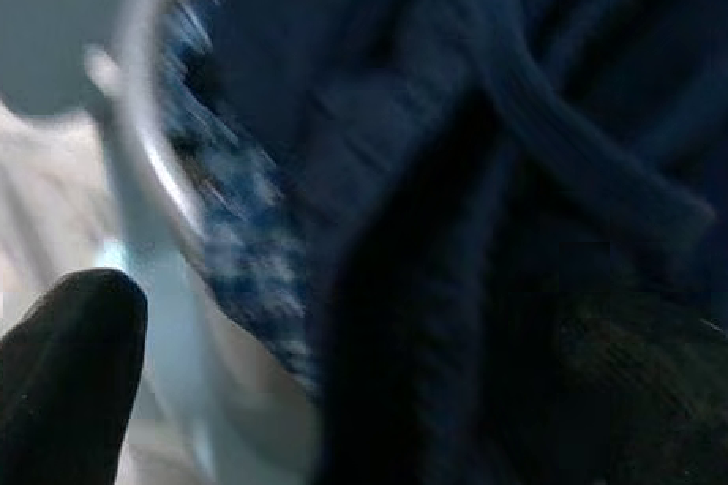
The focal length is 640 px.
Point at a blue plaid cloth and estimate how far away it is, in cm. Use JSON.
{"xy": [255, 258], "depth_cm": 20.0}
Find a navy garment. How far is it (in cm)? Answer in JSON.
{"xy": [501, 89], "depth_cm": 10.6}
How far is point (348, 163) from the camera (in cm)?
12.9
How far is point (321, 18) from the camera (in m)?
0.17
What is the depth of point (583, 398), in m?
0.09
